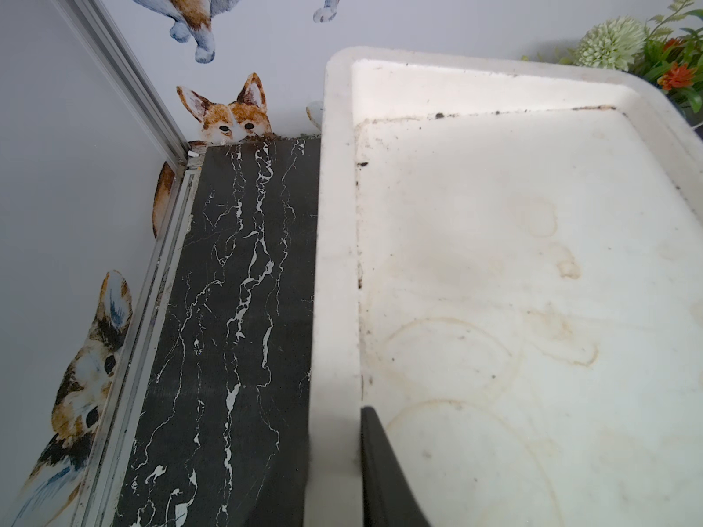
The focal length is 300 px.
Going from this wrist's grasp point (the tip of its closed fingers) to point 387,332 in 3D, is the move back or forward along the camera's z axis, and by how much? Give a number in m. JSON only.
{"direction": "forward", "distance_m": 0.021}

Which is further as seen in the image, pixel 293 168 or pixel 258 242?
pixel 293 168

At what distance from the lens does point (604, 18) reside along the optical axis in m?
0.416

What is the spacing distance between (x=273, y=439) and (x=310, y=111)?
18.61 inches

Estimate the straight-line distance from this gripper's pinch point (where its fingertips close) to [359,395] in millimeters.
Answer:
20

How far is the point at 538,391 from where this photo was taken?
0.111 m

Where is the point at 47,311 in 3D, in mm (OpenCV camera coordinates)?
(-341, 50, 315)

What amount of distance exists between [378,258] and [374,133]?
2.90 inches

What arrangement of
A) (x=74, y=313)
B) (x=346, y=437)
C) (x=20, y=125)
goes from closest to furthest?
(x=346, y=437)
(x=20, y=125)
(x=74, y=313)

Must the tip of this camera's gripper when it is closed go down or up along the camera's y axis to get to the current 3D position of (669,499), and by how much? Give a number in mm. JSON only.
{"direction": "down", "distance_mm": 22}

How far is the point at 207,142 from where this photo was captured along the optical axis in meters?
0.548

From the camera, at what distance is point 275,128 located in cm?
53.5

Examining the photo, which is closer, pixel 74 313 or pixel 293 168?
pixel 74 313

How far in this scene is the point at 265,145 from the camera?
0.521 m

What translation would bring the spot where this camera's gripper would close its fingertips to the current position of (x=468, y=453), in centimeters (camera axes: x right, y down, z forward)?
(4.3, 1.1, 0.6)

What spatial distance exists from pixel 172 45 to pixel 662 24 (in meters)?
0.627

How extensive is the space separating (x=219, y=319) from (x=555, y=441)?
1.233 ft

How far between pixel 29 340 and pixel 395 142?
411mm

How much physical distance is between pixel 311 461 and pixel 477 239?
108 millimetres

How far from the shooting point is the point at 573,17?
41.4 centimetres

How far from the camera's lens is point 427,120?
171 millimetres

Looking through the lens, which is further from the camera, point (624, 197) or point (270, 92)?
point (270, 92)

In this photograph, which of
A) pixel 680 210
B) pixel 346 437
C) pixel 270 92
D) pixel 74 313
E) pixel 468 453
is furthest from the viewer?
pixel 270 92

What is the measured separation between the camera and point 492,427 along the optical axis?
0.106m

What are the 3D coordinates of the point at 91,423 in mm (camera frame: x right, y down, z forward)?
(-330, 189, 362)

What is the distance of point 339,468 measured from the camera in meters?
0.072

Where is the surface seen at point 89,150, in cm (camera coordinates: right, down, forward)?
(-35.0, -14.2, 37.4)
